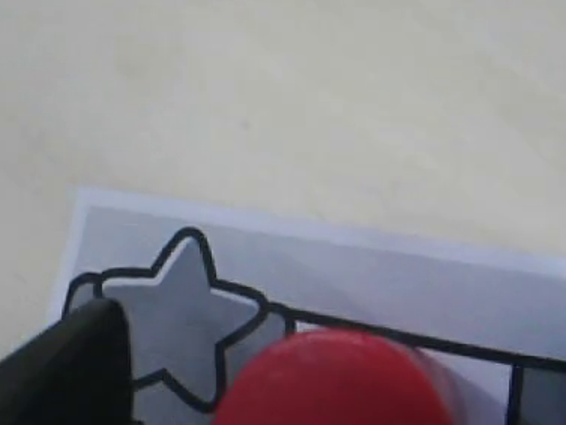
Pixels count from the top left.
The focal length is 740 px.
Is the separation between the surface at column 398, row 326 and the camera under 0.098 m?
no
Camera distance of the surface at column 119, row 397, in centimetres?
11.8 cm
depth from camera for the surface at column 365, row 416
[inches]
3.9 in
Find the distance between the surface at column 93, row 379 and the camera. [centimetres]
10.8 cm
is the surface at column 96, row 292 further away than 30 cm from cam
no
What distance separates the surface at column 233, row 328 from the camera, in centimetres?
16.3 cm
